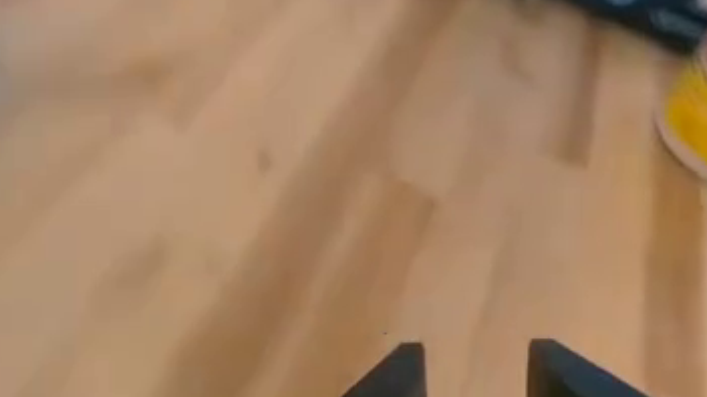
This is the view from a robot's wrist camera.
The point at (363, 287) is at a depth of 34 centimeters.
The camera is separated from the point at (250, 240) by 34 centimeters.
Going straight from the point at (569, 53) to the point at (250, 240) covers 33 centimeters.
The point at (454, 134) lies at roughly 43 centimeters from the camera.
